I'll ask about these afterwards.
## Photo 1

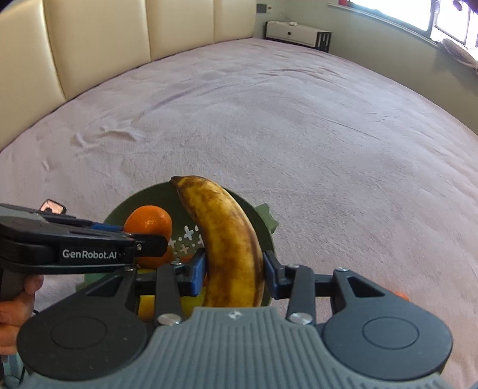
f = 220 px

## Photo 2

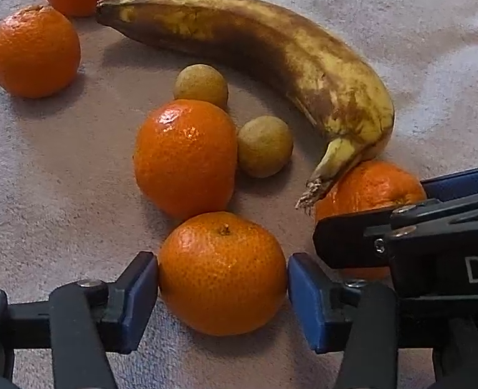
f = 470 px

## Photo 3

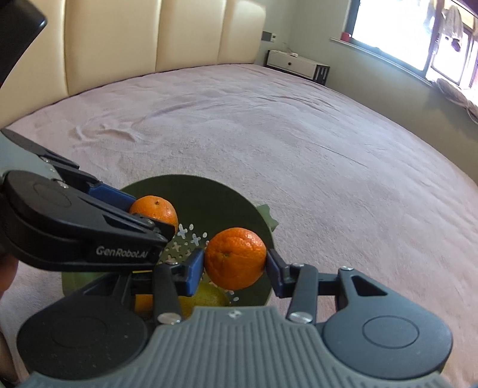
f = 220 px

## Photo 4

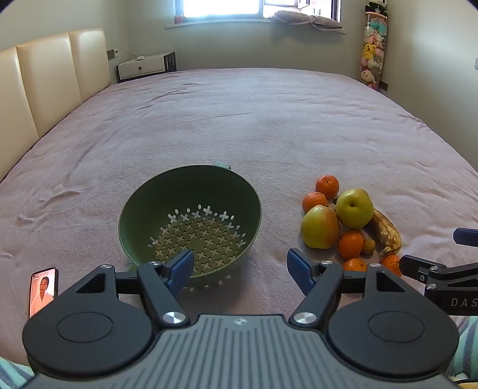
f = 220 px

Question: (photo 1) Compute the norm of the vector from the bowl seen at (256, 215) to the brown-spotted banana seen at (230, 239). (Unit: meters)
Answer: 0.102 m

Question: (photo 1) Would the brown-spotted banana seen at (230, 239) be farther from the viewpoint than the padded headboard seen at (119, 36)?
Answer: no

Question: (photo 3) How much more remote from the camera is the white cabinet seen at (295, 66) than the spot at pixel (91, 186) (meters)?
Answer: 1.424 m

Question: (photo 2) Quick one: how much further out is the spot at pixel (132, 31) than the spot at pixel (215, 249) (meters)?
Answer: 0.063 m

